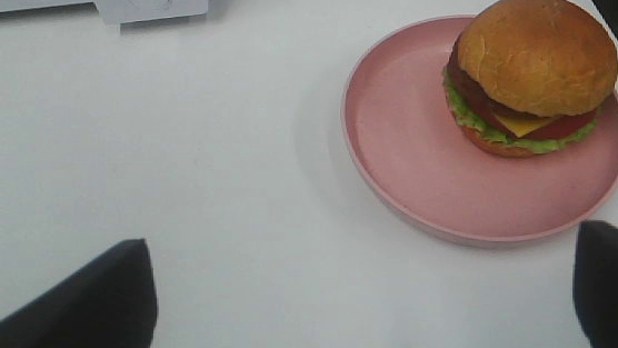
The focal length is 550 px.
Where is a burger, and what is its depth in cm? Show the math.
Location: (532, 72)
Edges: (492, 152), (565, 0)
Size in the image = √((565 - 492)² + (152 - 0)²) = 169 px
True size ≈ 11.4 cm
Distance = focal length × true size / size in the image = 550 × 11.4 / 169 = 37.1 cm
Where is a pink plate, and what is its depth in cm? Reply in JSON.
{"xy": [416, 145], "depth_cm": 42.0}
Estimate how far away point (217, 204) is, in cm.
39.8
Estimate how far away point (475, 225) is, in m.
0.377
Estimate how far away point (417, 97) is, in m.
0.447
